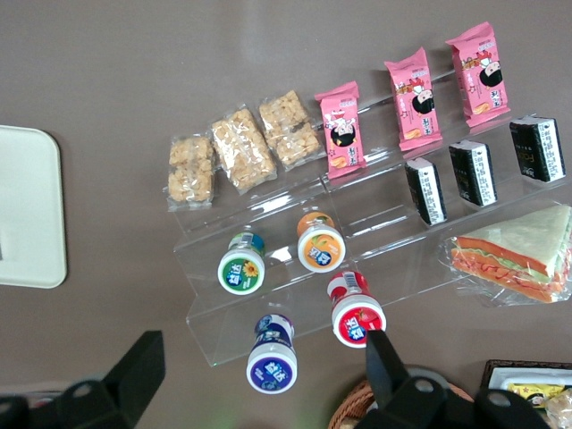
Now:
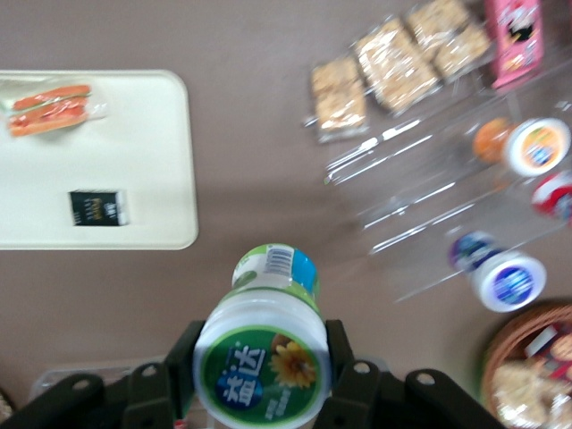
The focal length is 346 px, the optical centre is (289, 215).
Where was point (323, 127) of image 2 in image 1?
[171, 198]
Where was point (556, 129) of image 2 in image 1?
[334, 237]
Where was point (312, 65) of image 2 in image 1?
[174, 138]
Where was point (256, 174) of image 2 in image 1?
[123, 227]
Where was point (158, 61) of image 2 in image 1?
[34, 118]
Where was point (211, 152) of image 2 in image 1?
[82, 203]
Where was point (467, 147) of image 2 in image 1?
hidden
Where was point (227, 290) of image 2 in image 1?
[94, 328]
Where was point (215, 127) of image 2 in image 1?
[86, 182]
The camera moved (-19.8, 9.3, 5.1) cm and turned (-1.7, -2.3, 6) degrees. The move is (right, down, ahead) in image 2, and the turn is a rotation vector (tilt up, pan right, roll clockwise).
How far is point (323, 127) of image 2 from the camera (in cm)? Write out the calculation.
In image 1: (171, 198)
Lens distortion: small
Without the rotation = (171, 198) rotated by (1.7, 2.3, -6) degrees = (184, 200)
Shift in x = 184 - 323 = -139 px
Pixels from centre = 184 - 289 = -105 px
Depth = (focal length * move right - pixels from centre * move ahead) / shift = (346 * (-19.8) - (-105) * 5.1) / (-139) = (-6850.8 - (-535.5)) / (-139) = -6315.3 / (-139) = 45.4 cm
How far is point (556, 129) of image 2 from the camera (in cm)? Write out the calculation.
In image 1: (334, 237)
Lens distortion: small
Without the rotation = (334, 237) rotated by (1.7, 2.3, -6) degrees = (350, 221)
Shift in x = 350 - 556 = -206 px
Pixels from centre = 350 - 289 = 61 px
Depth = (focal length * move right - pixels from centre * move ahead) / shift = (346 * (-19.8) - 61 * 5.1) / (-206) = (-6850.8 - 311.1) / (-206) = -7161.9 / (-206) = 34.8 cm
